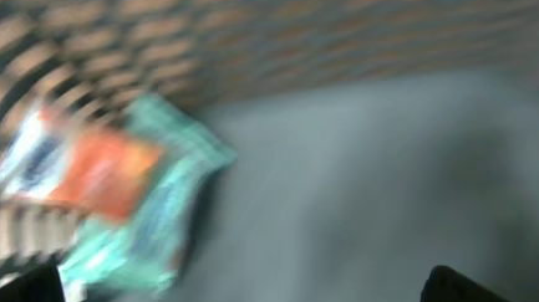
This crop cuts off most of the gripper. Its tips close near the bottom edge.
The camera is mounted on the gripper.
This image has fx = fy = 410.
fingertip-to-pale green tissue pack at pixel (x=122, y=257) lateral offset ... 0.072 metres left
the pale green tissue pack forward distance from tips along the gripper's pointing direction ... 0.122 metres
